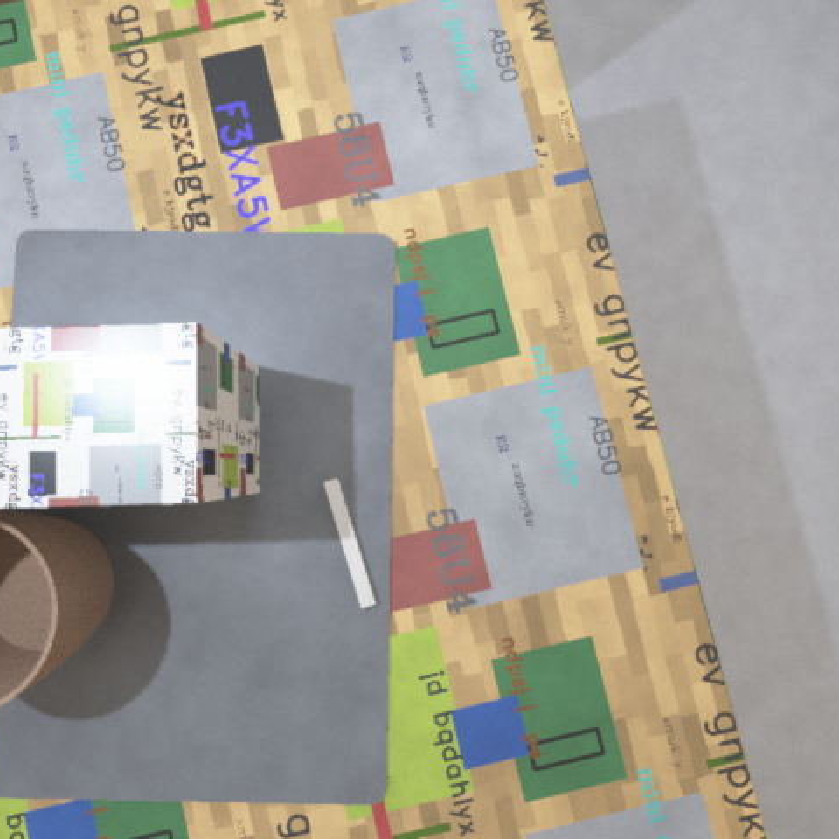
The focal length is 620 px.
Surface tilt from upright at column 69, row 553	4 degrees
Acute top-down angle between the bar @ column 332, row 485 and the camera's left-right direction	73 degrees
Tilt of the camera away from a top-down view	5 degrees
